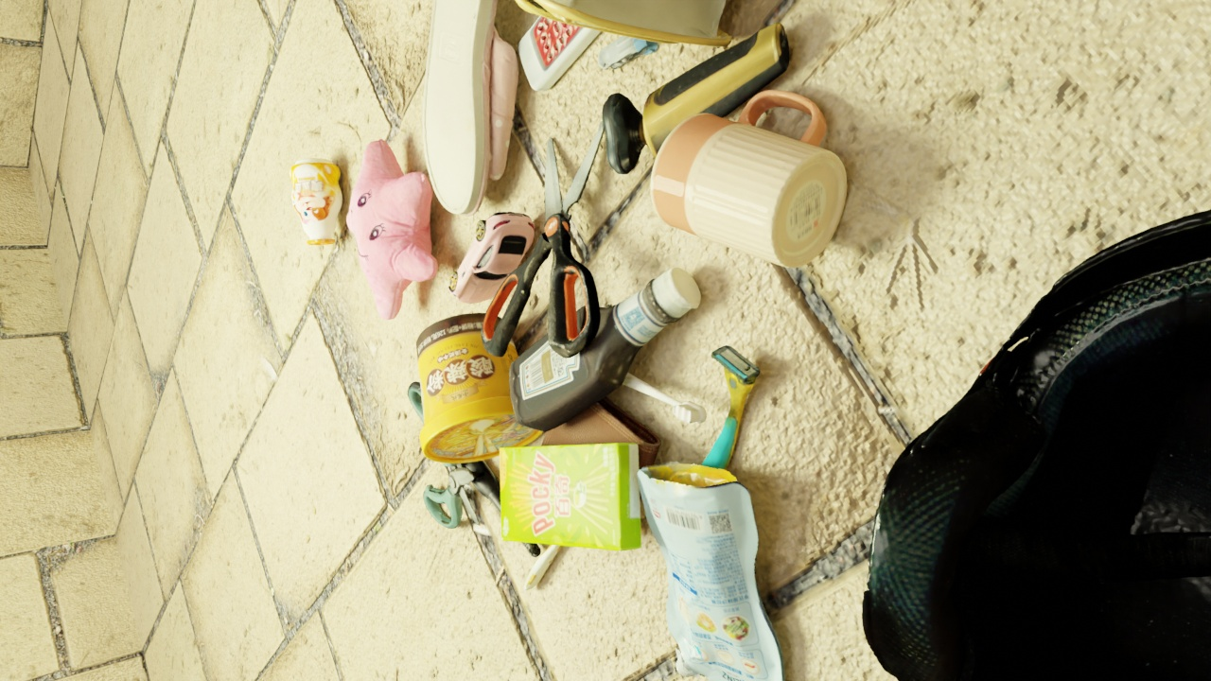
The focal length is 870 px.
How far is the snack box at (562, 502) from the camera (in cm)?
74.0
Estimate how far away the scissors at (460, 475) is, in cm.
95.1
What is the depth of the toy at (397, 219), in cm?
96.5
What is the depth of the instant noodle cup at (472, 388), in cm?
84.0
